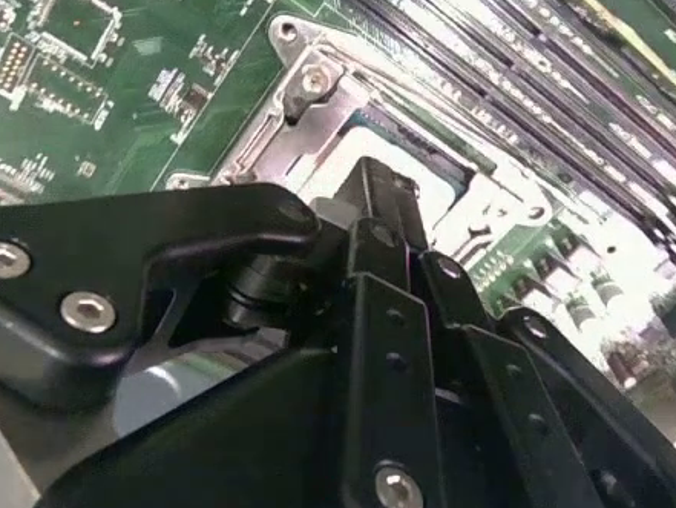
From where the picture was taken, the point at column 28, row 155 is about 0.18m away.
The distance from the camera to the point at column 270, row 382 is 0.08m.
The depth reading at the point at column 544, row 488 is 0.07m.
